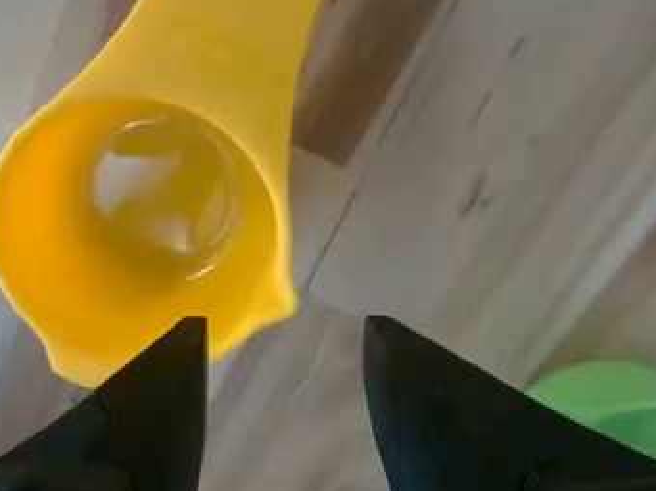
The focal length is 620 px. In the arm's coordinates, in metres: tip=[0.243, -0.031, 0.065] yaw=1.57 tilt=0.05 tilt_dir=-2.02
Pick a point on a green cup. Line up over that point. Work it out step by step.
Green cup: pixel (622, 397)
Spot straight below the gripper: (288, 269)
Error right in the image ≈ 0.092 m
Error up in the image ≈ -0.040 m
Image right, in the arm's axes = (cos(yaw), sin(yaw)) = (cos(1.57), sin(1.57)) = (0.001, 1.000)
Image up, in the arm's axes = (-sin(yaw), cos(yaw)) = (-1.000, 0.001)
Move = error right × image right + error up × image up = 0.092 × (0.001, 1.000) + (-0.040) × (-1.000, 0.001) = (0.040, 0.092) m
Target = tip + move = (0.243, -0.031) + (0.040, 0.092) = (0.283, 0.061) m
Distance to move = √(0.040² + 0.092²) = 0.100 m
Lined up to begin with (within 0.02 m)? 0.100 ≥ 0.02, so no
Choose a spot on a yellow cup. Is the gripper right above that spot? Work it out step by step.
Yellow cup: pixel (140, 227)
Spot straight below the gripper: (288, 269)
Error right in the image ≈ -0.041 m
Error up in the image ≈ -0.001 m
Image right, in the arm's axes = (cos(yaw), sin(yaw)) = (cos(1.57), sin(1.57)) = (0.001, 1.000)
Image up, in the arm's axes = (-sin(yaw), cos(yaw)) = (-1.000, 0.001)
Move = error right × image right + error up × image up = -0.041 × (0.001, 1.000) + (-0.001) × (-1.000, 0.001) = (0.001, -0.041) m
Target = tip + move = (0.243, -0.031) + (0.001, -0.041) = (0.244, -0.072) m
Distance to move = √(0.001² + (-0.041)²) = 0.041 m
Lined up (within 0.02 m)? 0.041 ≥ 0.02, so no
